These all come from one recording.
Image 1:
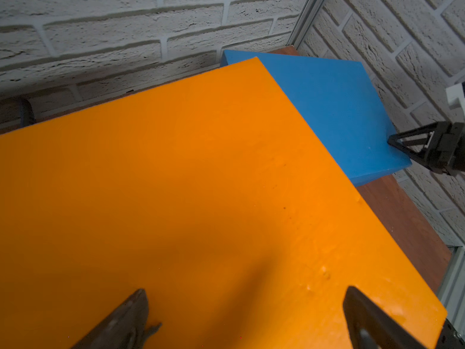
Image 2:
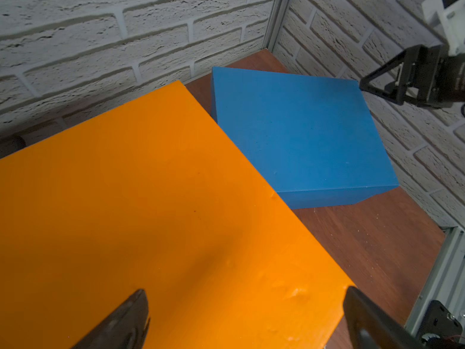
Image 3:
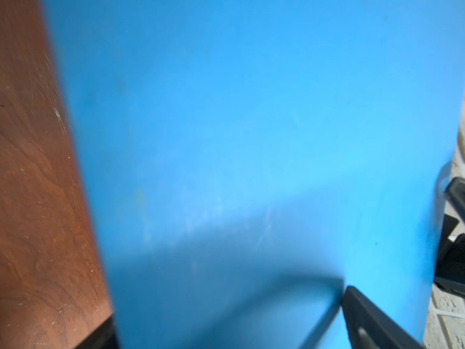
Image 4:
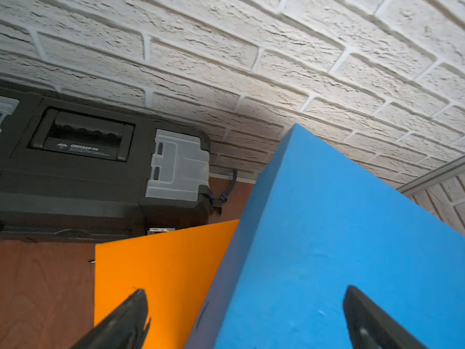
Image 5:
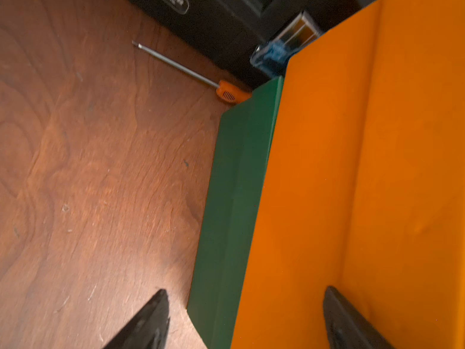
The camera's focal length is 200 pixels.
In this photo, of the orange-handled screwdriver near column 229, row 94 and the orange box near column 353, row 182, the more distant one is the orange-handled screwdriver.
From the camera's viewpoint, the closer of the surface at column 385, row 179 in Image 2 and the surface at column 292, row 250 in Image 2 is the surface at column 292, row 250 in Image 2.
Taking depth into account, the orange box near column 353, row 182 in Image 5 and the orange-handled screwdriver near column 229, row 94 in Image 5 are 21.0 cm apart.
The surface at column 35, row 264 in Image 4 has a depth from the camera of 38.8 cm.
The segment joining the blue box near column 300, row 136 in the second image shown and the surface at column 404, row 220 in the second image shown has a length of 37.6 cm.
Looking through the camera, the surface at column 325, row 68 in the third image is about 5.3 cm away.
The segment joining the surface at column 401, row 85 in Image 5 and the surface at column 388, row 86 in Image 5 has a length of 0.6 cm.
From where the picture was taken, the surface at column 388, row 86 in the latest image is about 8.7 cm away.
